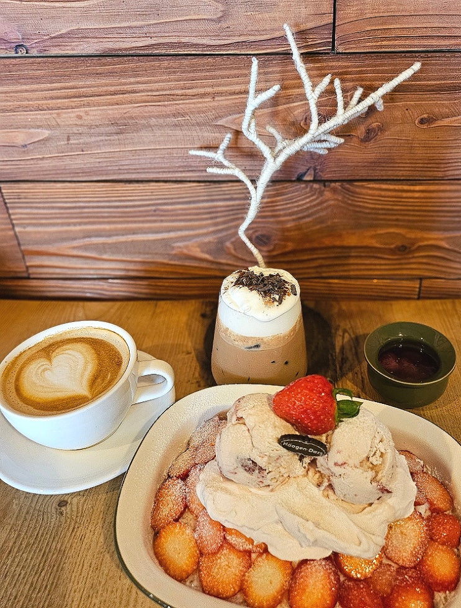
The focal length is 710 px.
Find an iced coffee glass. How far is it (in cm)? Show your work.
Pixel: (259, 329)
Endpoints: (255, 383), (262, 268)
Size in pixels = √((262 - 255)² + (383 - 268)²) = 115 px
Physical size ≈ 9.0 cm
Depth = focal length · physical size / size in pixels = 710 · 9.0 / 115 = 55.6 cm
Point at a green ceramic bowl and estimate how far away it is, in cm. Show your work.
Pixel: (409, 363)
Endpoints: (365, 342), (447, 382)
Size in pixels = √((447 - 365)² + (382 - 342)²) = 91 px
Physical size ≈ 7.5 cm
Depth = focal length · physical size / size in pixels = 710 · 7.5 / 91 = 58.5 cm
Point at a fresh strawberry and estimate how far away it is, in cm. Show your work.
Pixel: (313, 405)
Endpoints: (272, 401), (359, 409)
Size in pixels = √((359 - 272)² + (409 - 401)²) = 87 px
Physical size ≈ 5.7 cm
Depth = focal length · physical size / size in pixels = 710 · 5.7 / 87 = 46.5 cm
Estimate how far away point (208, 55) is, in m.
0.582
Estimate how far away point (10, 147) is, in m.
0.637
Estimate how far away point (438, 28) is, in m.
0.560
